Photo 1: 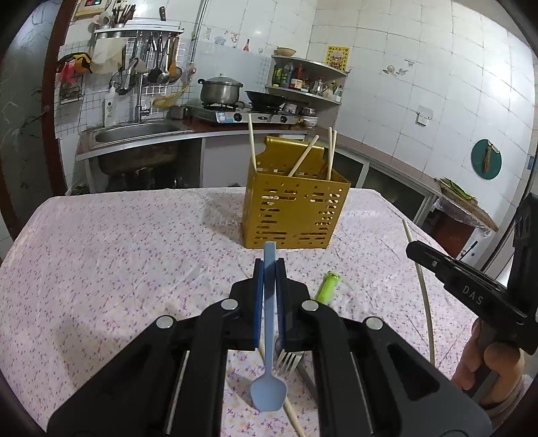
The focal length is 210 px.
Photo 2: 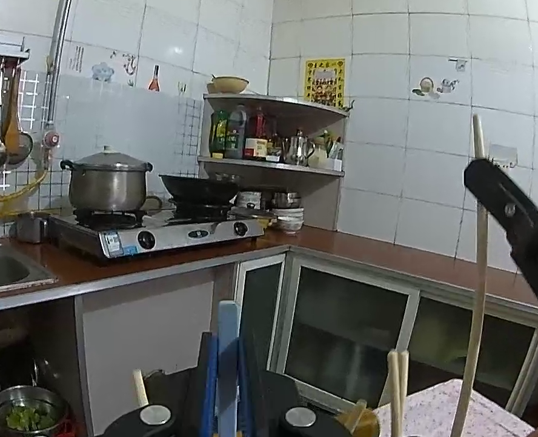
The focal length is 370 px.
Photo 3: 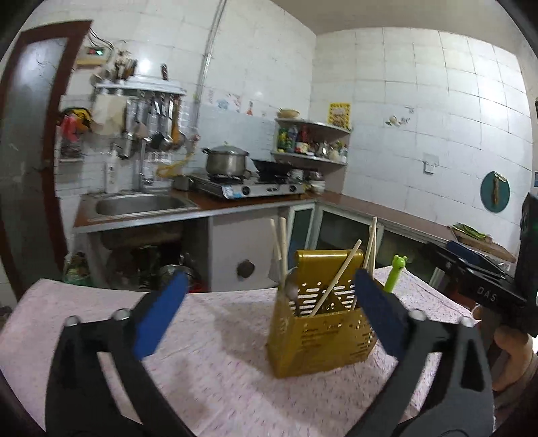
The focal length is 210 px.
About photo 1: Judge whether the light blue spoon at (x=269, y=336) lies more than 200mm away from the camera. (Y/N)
N

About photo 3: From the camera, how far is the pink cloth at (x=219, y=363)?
231mm

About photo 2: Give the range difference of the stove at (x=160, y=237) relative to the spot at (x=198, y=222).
-175mm

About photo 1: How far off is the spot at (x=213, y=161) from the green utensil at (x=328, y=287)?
1004mm

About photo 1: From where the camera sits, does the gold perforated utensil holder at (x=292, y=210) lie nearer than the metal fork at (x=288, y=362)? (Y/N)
N

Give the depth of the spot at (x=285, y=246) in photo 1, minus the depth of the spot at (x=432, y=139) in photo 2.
-1346mm

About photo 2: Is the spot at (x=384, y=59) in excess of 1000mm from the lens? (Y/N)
Y

